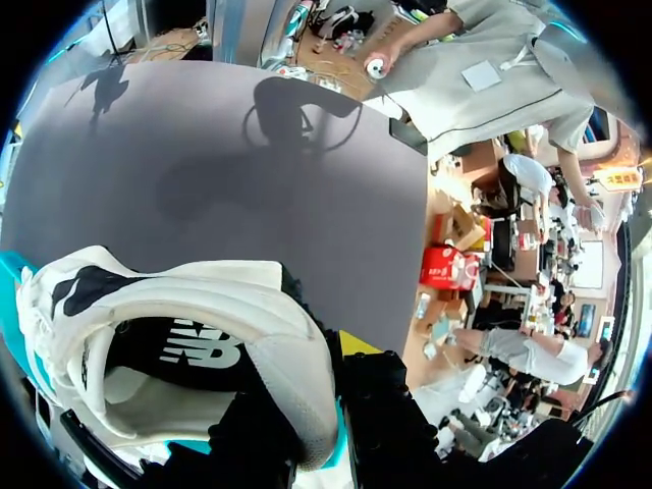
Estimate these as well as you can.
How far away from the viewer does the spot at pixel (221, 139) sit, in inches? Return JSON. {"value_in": 14.9}
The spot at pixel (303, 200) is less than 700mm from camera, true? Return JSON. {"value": true}
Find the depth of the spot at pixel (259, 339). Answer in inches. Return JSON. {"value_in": 2.9}
